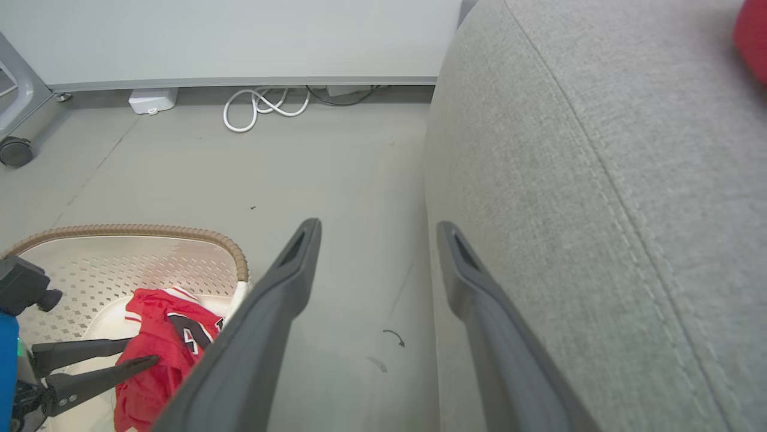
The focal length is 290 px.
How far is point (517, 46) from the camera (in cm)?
20.1
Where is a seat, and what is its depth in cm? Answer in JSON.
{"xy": [600, 180], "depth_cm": 12.1}
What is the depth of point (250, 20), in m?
0.531
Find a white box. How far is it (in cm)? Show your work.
Pixel: (153, 99)
Opposite edges: (129, 102), (175, 100)
Apparent size = √((175 - 129)² + (102 - 100)²) = 46 px
Actual size ≈ 9.8 cm
Depth = focal length × actual size / apparent size = 290 × 9.8 / 46 = 61.8 cm
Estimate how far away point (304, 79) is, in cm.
62.9
